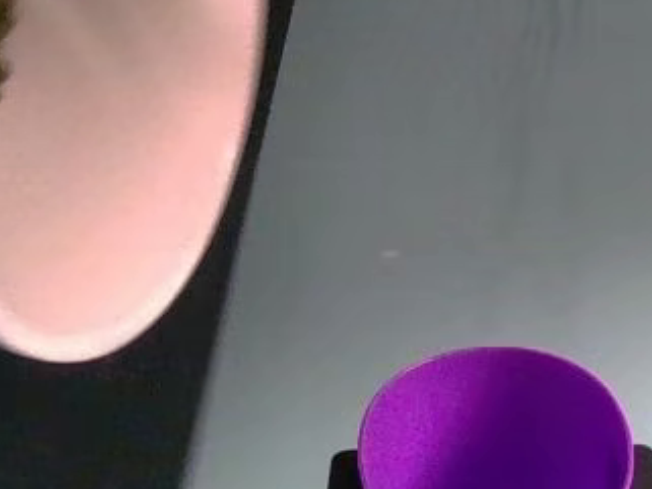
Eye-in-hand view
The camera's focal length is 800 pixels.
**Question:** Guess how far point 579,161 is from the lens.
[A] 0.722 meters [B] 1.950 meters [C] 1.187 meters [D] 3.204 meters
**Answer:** [A]

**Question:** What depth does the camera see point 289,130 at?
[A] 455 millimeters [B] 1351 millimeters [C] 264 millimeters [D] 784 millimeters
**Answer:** [D]

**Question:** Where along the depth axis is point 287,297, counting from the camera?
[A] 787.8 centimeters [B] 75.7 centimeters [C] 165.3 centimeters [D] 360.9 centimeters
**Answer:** [B]

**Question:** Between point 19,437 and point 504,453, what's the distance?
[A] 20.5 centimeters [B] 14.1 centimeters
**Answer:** [A]

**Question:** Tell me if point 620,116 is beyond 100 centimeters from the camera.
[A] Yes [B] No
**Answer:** [B]

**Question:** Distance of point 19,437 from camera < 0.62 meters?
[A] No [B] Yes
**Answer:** [B]

